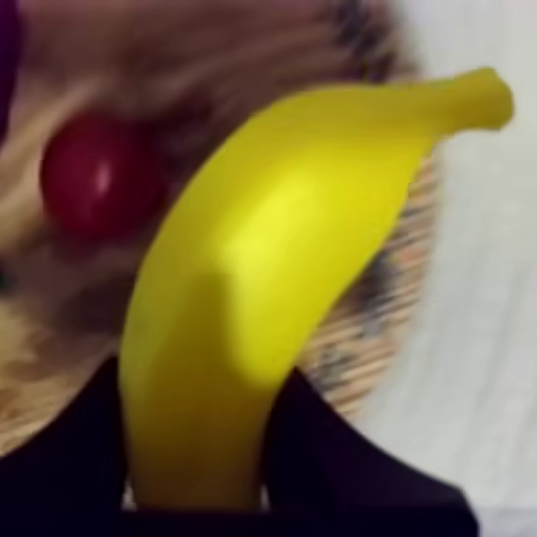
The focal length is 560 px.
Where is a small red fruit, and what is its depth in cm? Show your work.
Position in the image: (100, 169)
Edges: (95, 111), (109, 237)
Size in pixels = √((109 − 95)² + (237 − 111)²) = 127 px
Real size ≈ 4.5 cm
Distance from the camera = focal length × real size ÷ size in pixels = 560 × 4.5 ÷ 127 = 19.8 cm
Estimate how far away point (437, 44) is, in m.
0.21
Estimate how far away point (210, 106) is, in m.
0.21
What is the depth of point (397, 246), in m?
0.21
